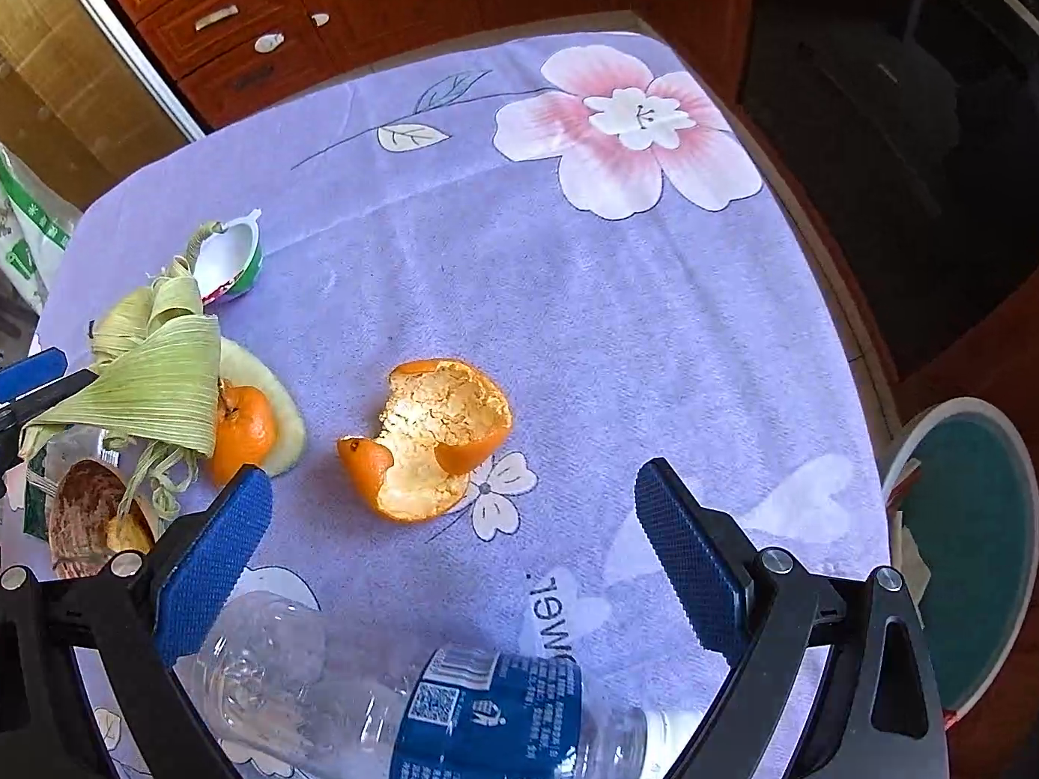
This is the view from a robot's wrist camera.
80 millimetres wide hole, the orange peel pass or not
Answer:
Yep.
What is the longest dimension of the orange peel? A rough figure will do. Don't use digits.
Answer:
Sixty-two millimetres.
